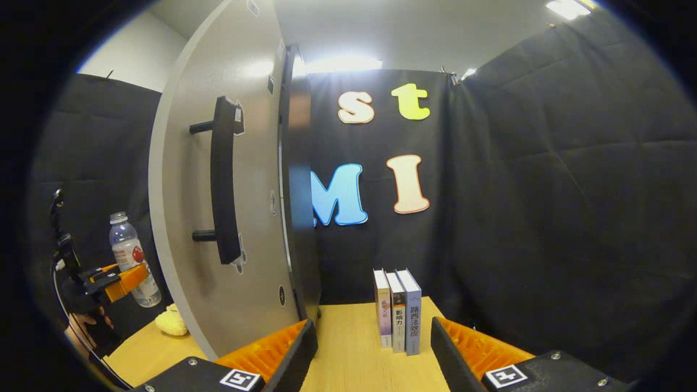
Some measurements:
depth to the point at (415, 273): 96.7 cm
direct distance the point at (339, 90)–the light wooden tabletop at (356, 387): 141.9 cm
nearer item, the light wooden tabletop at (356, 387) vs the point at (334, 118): The light wooden tabletop at (356, 387)
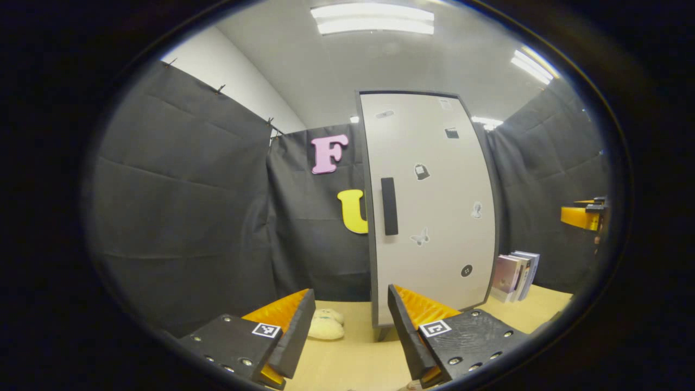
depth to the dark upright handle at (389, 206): 48.0 cm
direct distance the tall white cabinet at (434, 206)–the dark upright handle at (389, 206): 13.7 cm
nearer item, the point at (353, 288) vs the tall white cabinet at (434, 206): The tall white cabinet at (434, 206)
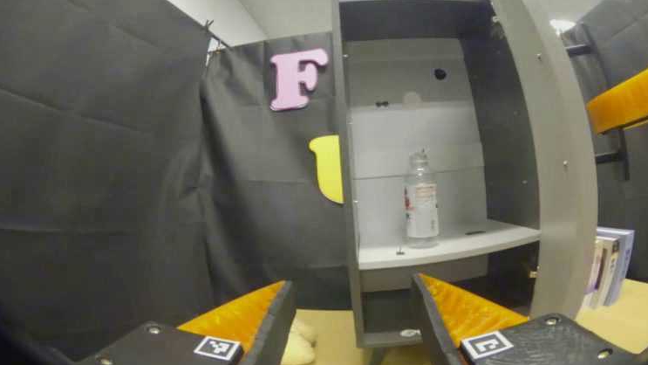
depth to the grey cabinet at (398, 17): 59.7 cm
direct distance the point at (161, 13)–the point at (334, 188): 126.7 cm
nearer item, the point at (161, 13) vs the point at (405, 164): The point at (405, 164)
